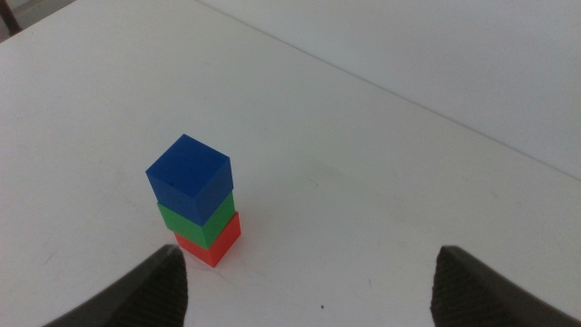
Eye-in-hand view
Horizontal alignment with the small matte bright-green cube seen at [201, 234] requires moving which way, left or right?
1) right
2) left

2

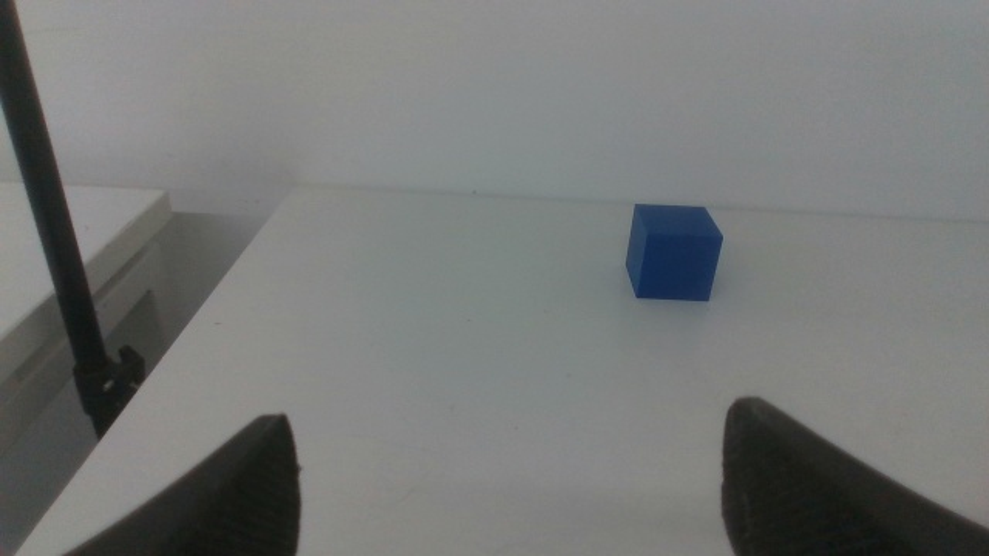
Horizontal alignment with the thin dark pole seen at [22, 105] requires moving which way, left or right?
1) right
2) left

2

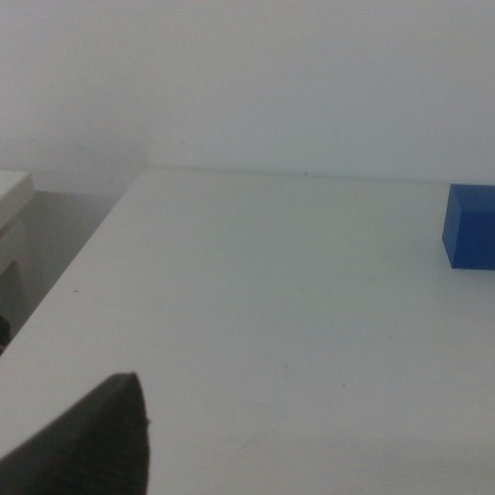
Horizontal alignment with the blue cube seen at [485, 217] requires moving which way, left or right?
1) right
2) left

1

